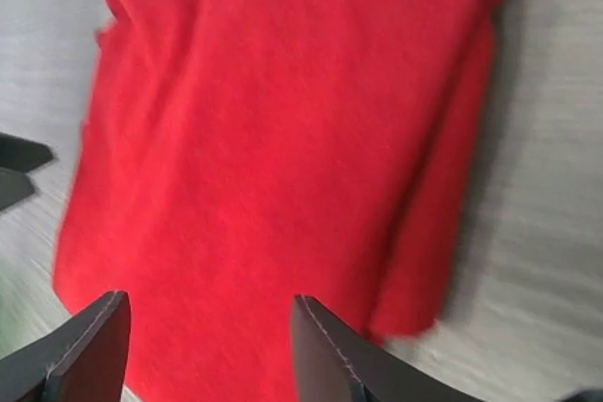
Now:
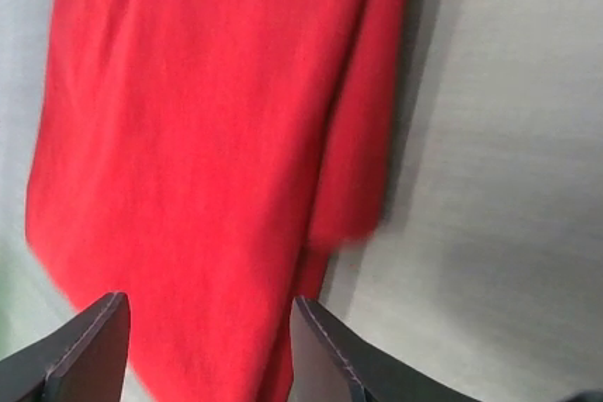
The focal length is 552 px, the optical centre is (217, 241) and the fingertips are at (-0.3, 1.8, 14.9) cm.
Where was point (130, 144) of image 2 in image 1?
[180, 209]
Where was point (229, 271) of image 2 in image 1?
[284, 349]
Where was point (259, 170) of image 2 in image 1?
[322, 253]
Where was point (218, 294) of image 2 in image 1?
[271, 369]
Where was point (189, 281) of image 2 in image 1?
[239, 351]
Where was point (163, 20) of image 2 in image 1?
[225, 98]
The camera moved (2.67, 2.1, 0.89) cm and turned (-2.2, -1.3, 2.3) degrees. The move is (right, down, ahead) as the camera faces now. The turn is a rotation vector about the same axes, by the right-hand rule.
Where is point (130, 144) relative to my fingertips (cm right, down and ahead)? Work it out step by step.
Match in image 1: (180, 209)
Lens distortion: small
Corrected for the turn = (180, 209) rotated by (2.2, 1.3, -2.3) degrees = (191, 189)
Shift in x = 191 - 130 = 61 px
Pixels from centre = 191 - 217 = -26 px
Depth = (focal length × move right - pixels from centre × move ahead) / shift = (552 × 2.67 - (-26) × 0.89) / 61 = (1473.84 - (-23.14)) / 61 = 1496.98 / 61 = 24.5 cm
Right of the camera = (x - centre x) × depth / focal length = (130 - 217) × 24.5 / 552 = -3.9 cm
Down from the camera = (y - centre y) × depth / focal length = (144 - 241) × 24.5 / 552 = -4.3 cm
From the fingertips = (right, down, depth) - fingertips = (-3.9, -4.3, 24.5) - (-0.3, 1.8, 14.9) = (-3.6, -6.1, 9.6) cm
Between the fingers? no
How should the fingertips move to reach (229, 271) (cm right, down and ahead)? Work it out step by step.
Match in image 1: (284, 349)
Lens distortion: small
Corrected for the turn = (284, 349) rotated by (2.2, 1.3, -2.3) degrees = (300, 324)
Shift in x = 300 - 229 = 71 px
Pixels from centre = 300 - 217 = 83 px
Depth = (focal length × move right - pixels from centre × move ahead) / shift = (552 × 2.67 - 83 × 0.89) / 71 = (1473.84 - 73.87) / 71 = 1399.97 / 71 = 19.7 cm
Right of the camera = (x - centre x) × depth / focal length = (229 - 217) × 19.7 / 552 = 0.4 cm
Down from the camera = (y - centre y) × depth / focal length = (271 - 241) × 19.7 / 552 = 1.1 cm
From the fingertips = (right, down, depth) - fingertips = (0.4, 1.1, 19.7) - (-0.3, 1.8, 14.9) = (0.7, -0.7, 4.8) cm
Between the fingers? no
